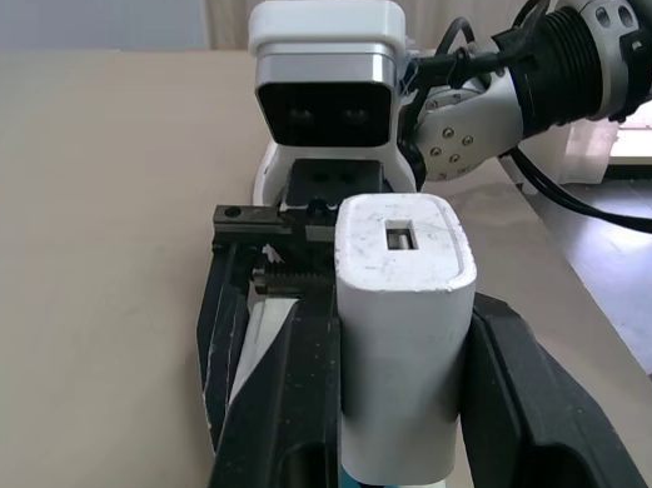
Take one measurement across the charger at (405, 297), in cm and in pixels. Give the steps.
Real span ≈ 5.8 cm
Opposite edges: (405, 193), (405, 484)
Apparent span = 484 - 193 = 291 px
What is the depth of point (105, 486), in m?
0.160
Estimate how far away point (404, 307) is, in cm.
7.5
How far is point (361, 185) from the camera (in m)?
0.175
